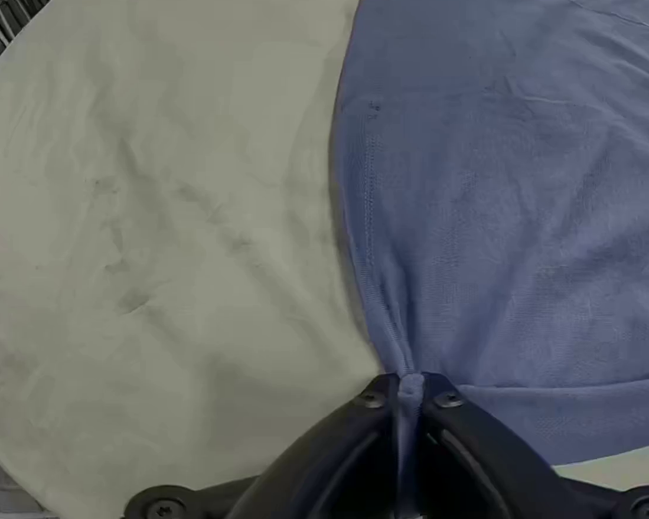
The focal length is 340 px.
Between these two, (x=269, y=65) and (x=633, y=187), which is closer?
(x=633, y=187)

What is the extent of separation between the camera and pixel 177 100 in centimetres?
18.2

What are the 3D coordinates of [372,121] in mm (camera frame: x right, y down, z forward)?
(21, -64, 147)

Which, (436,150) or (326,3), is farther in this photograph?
(326,3)

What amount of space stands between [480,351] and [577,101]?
14.6 cm

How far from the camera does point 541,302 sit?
0.123 meters

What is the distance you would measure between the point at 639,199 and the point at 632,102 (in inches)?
2.76

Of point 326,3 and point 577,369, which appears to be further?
point 326,3

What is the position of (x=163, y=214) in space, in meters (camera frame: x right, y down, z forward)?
(-0.086, -0.022, 0.167)

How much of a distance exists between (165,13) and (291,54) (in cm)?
16.6

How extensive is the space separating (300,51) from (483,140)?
0.121 metres

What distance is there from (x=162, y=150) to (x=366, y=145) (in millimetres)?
116

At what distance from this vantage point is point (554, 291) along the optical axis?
123 millimetres

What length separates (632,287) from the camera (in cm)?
11.7

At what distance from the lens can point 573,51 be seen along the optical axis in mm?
138

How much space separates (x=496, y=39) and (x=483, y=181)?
94 mm

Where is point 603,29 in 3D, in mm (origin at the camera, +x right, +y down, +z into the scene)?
(178, -155, 132)

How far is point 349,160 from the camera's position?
146mm

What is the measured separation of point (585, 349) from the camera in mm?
117

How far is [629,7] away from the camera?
0.144m

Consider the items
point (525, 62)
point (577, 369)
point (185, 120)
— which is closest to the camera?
point (577, 369)

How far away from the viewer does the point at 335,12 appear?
18.3cm

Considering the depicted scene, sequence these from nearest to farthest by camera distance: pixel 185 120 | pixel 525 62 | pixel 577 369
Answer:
pixel 577 369, pixel 525 62, pixel 185 120
